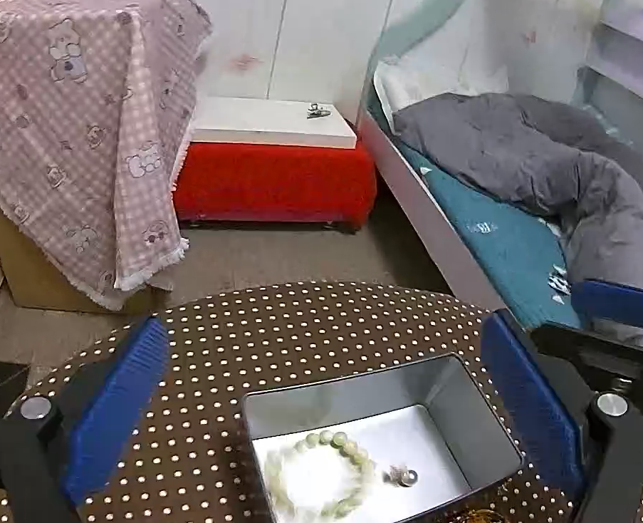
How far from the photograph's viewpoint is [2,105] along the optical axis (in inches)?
27.66

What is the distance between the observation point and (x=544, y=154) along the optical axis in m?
1.156

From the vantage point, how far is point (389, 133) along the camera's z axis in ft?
4.796

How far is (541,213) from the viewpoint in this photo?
1152 millimetres

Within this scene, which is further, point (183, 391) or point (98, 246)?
point (98, 246)

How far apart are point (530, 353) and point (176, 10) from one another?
1.210 m

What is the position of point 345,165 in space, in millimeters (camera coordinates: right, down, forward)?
(81, -319, 1446)

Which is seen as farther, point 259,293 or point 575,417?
point 259,293

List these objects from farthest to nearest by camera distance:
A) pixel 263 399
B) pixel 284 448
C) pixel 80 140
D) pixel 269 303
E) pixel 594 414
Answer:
1. pixel 80 140
2. pixel 269 303
3. pixel 284 448
4. pixel 263 399
5. pixel 594 414

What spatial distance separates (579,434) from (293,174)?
1398 mm

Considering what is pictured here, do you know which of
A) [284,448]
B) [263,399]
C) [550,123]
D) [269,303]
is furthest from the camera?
[550,123]

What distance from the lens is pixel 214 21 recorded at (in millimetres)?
1335

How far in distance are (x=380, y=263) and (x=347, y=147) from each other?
1.393ft

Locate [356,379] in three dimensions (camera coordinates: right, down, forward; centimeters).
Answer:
(2.0, 7.0, 25.3)

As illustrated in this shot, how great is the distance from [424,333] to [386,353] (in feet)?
0.144

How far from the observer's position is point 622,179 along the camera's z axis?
878 mm

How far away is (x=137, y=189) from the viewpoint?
2.693 feet

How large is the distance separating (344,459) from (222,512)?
0.087 metres

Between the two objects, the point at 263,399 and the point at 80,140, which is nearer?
the point at 263,399

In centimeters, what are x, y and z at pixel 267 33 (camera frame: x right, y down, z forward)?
(-19.6, -80.5, 141.2)

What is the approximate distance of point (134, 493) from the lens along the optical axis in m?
0.225

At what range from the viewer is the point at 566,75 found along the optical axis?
5.761 feet

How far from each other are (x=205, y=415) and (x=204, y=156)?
3.742ft
